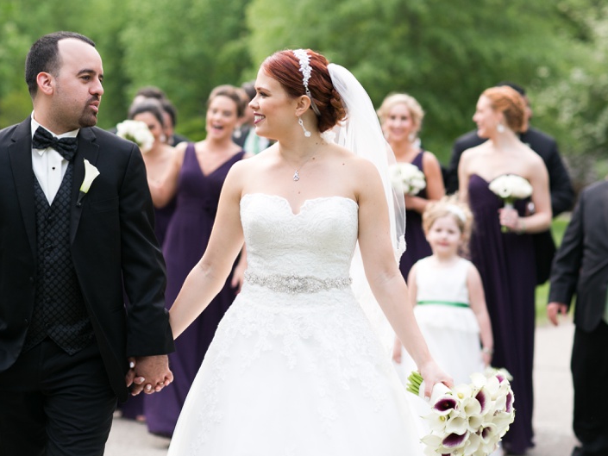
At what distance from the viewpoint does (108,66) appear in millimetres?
58093

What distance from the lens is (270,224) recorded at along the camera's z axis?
472 cm

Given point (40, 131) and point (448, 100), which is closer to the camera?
point (40, 131)

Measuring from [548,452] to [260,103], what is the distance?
15.7 ft

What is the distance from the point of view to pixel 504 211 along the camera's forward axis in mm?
8375

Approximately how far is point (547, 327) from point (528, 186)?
24.7 feet

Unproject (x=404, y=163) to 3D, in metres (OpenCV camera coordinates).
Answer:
(0.83, -0.54, 8.82)

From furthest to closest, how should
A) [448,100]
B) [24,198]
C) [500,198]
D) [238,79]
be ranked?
[238,79] > [448,100] > [500,198] > [24,198]

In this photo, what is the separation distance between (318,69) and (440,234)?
3277 millimetres

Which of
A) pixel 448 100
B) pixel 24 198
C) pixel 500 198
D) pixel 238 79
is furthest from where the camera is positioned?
pixel 238 79

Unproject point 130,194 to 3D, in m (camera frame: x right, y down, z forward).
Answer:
(-0.72, -0.14, 4.40)

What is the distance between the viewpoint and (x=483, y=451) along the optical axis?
170 inches

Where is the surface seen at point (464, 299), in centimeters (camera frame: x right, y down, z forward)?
(119, 53, 789)

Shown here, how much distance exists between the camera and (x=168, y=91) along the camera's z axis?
49.7 meters

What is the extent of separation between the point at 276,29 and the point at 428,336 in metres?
27.3

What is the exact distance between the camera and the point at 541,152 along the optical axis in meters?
8.99

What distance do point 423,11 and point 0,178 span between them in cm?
2654

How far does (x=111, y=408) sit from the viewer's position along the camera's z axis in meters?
4.36

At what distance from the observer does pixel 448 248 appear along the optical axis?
7.89 metres

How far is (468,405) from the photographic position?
4313mm

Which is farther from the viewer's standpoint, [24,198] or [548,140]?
[548,140]

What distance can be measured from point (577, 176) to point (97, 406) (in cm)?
3768

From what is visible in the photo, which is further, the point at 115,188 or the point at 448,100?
the point at 448,100
